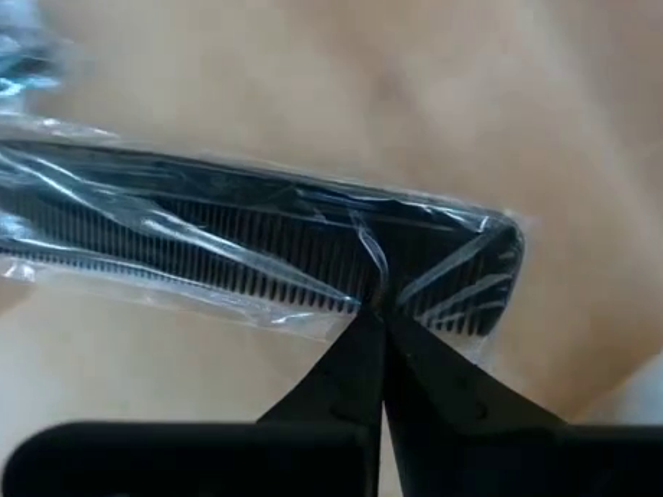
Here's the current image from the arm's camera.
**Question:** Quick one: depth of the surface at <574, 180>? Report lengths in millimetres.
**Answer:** 87 millimetres

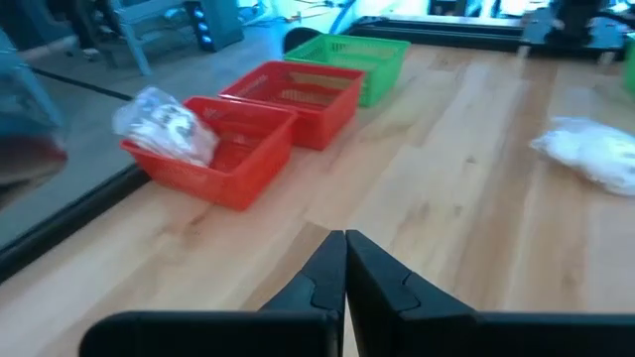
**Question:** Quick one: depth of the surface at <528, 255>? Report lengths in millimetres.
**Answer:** 242 millimetres

